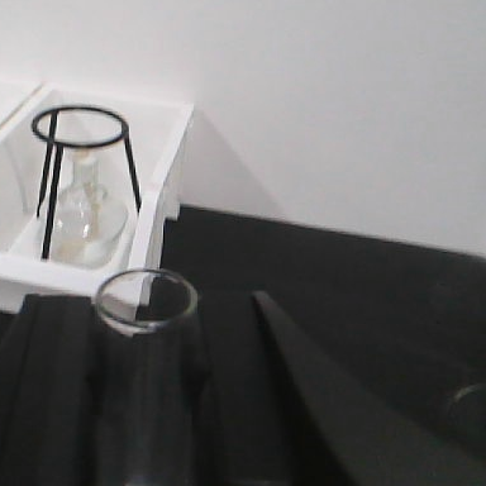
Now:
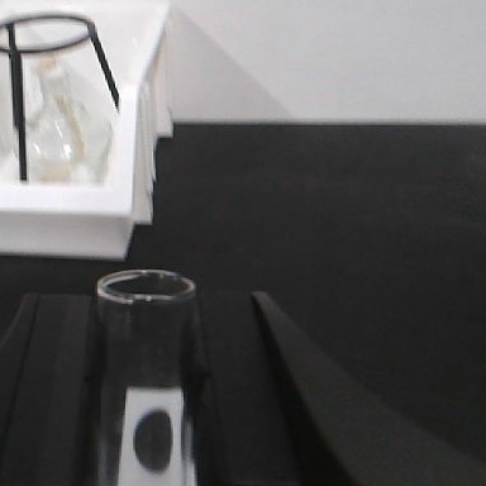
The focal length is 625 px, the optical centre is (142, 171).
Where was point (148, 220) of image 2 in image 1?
[147, 302]
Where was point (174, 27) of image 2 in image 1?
[193, 125]
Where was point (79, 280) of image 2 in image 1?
hidden
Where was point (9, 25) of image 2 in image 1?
[54, 112]
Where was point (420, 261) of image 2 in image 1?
[376, 378]
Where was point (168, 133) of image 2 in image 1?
[175, 217]
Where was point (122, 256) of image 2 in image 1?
hidden
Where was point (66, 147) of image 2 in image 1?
[86, 227]
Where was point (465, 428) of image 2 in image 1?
out of view
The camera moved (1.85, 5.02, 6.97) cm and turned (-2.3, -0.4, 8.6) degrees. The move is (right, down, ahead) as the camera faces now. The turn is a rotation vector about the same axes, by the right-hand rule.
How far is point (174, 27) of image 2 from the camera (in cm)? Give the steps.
In image 1: (193, 125)
Lens distortion: small
Without the rotation = (193, 125) rotated by (2.3, 0.4, -8.6) degrees = (188, 92)
Parallax in y = 92 - 27 = 65 px
Pixels from centre = 92 - 171 = -79 px
Depth = (focal length * move down - pixels from centre * move ahead) / parallax = (625 * 5.02 - (-79) * 6.97) / 65 = (3137.5 - (-550.63)) / 65 = 3688.13 / 65 = 56.7 cm
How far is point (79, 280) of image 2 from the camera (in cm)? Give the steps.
In image 1: hidden, so can't triangulate
Depth by eye ~ 41.7 cm
